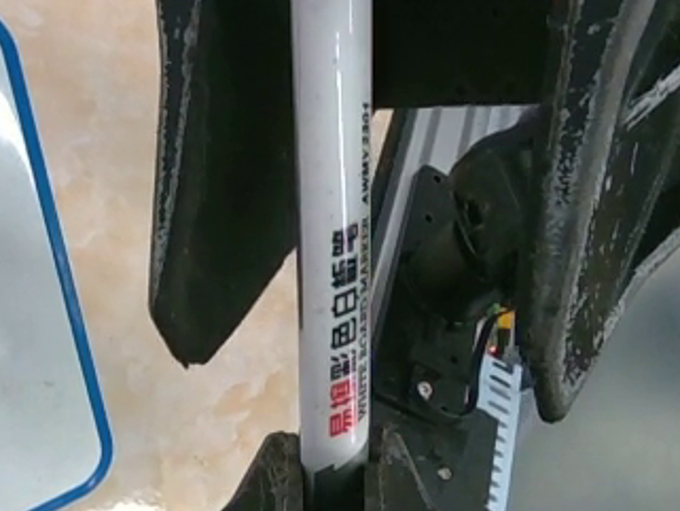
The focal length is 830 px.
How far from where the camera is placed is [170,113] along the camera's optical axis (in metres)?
0.128

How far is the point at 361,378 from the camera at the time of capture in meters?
0.120

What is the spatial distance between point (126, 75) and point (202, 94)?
1.408 ft

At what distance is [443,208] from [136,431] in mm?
288

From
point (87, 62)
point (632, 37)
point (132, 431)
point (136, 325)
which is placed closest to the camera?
point (632, 37)

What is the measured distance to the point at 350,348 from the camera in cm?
11.7

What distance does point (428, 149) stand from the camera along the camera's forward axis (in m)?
0.647

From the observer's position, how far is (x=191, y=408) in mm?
445

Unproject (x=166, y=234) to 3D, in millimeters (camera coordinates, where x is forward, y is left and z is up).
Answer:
(125, 26, 3)

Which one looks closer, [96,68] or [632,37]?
[632,37]

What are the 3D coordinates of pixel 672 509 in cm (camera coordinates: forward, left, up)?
(59.1, -24.5, -18.7)

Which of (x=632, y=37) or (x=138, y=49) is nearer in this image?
(x=632, y=37)

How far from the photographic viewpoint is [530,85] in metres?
0.163

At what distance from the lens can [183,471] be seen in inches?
16.73

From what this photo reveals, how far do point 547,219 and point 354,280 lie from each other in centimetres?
3.1

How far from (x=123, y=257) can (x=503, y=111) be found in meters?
0.381

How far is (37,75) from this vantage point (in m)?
0.498
